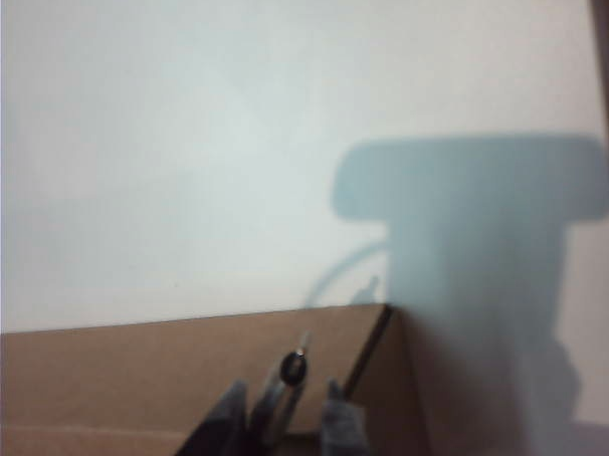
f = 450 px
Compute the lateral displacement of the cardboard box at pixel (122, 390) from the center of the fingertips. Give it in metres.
left 0.059
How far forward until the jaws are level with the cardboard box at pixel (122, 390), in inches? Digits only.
1.5
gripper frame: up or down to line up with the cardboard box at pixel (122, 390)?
down
